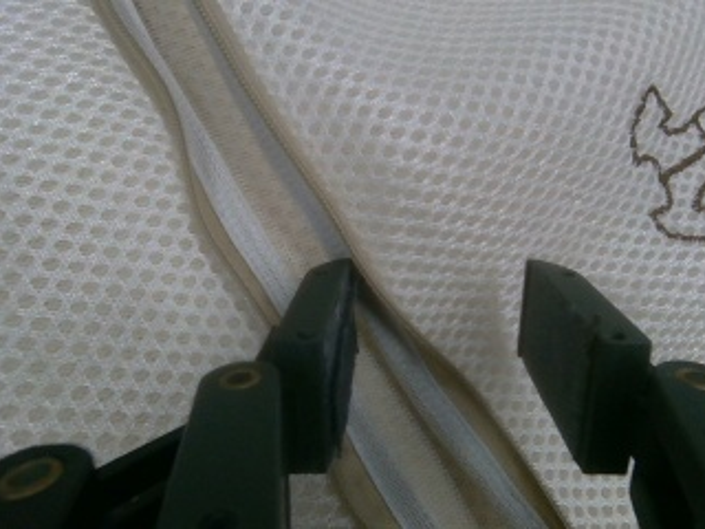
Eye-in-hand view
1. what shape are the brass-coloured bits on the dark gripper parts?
Round, ring-like
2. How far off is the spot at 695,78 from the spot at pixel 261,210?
About 14.1 centimeters.
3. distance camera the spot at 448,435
About 9.4 centimeters.
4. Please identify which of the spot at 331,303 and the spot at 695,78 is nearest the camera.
The spot at 331,303.
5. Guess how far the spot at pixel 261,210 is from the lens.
About 9.5 centimeters.
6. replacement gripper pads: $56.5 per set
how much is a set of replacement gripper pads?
A set of replacement gripper pads costs $56.5.
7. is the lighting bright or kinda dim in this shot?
Kinda dim
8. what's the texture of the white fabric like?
It's a mesh with lots of small holes in a regular pattern.
